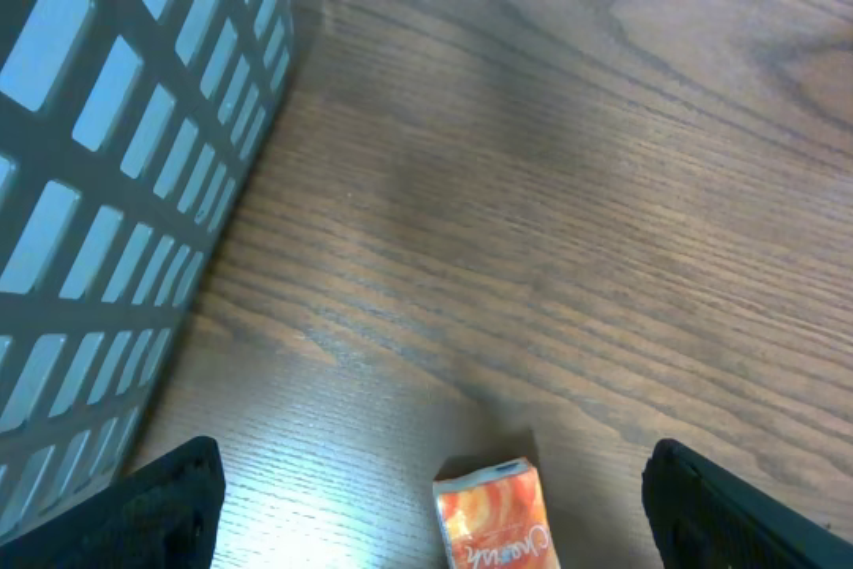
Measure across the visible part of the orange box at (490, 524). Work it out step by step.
Physical size ≈ 5.0 cm
Opposite edges: (444, 535), (546, 511)
Size in the image = √((546 − 444)² + (535 − 511)²) = 105 px
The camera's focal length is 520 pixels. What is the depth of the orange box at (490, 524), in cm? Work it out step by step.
Depth = focal length × physical size ÷ size in the image = 520 × 5.0 ÷ 105 = 24.8 cm
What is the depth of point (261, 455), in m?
0.269
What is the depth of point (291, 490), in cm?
26.8
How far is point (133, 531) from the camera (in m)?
0.069
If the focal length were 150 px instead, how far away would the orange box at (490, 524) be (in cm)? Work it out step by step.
Depth = focal length × physical size ÷ size in the image = 150 × 5.0 ÷ 105 = 7.1 cm
